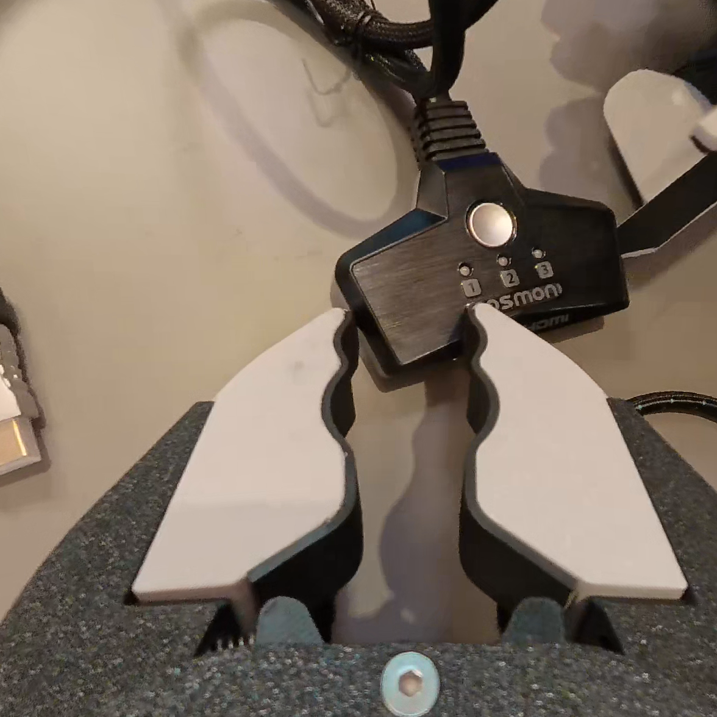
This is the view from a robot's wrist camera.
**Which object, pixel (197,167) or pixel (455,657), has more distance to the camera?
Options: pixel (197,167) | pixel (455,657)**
pixel (197,167)

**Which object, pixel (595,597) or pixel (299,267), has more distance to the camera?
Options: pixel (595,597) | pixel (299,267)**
pixel (299,267)

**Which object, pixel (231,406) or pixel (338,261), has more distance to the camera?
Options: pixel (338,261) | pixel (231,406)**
pixel (338,261)

